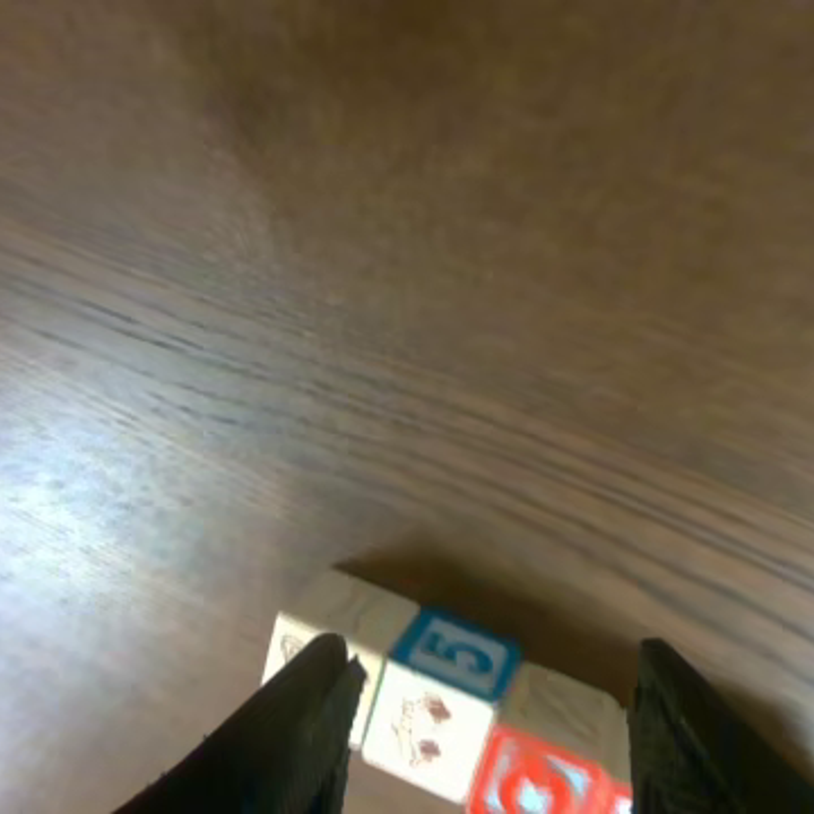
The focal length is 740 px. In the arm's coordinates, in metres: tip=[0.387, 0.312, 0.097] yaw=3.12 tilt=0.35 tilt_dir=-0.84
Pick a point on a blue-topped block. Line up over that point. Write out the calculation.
Blue-topped block: pixel (444, 647)
Spot straight below the gripper: (582, 471)
Gap right in the image: about -0.034 m
Gap up in the image: about -0.048 m
Image right, in the arm's axes = (cos(yaw), sin(yaw)) = (cos(3.12), sin(3.12)) = (-1.000, 0.022)
Image up, in the arm's axes = (-sin(yaw), cos(yaw)) = (-0.022, -1.000)
Move = gap right * image right + gap up * image up = -0.034 * (-1.000, 0.022) + (-0.048) * (-0.022, -1.000) = (0.035, 0.047) m
Target = tip + move = (0.387, 0.312) + (0.035, 0.047) = (0.422, 0.359) m
Distance to move = sqrt(0.035^2 + 0.047^2) = 0.059 m
Lined up to begin with (within 0.02 m)? 0.059 >= 0.02, so no
